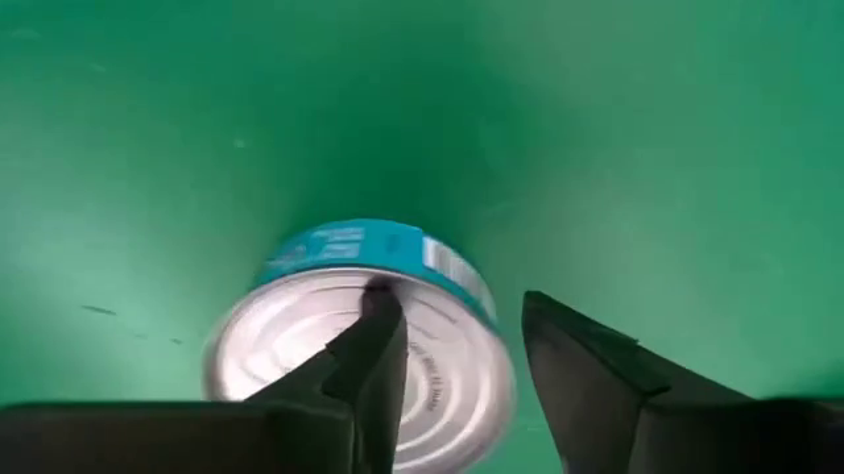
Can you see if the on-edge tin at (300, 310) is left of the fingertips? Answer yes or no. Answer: Yes.
